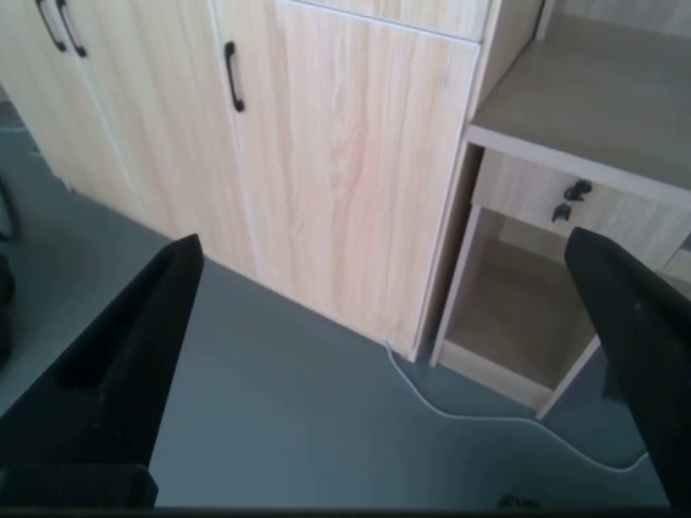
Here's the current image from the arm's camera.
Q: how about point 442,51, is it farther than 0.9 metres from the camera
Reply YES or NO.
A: NO
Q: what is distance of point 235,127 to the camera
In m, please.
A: 0.89
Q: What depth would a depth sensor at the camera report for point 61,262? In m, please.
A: 1.31
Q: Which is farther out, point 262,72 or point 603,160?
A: point 262,72
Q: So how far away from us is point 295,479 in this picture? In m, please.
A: 0.99
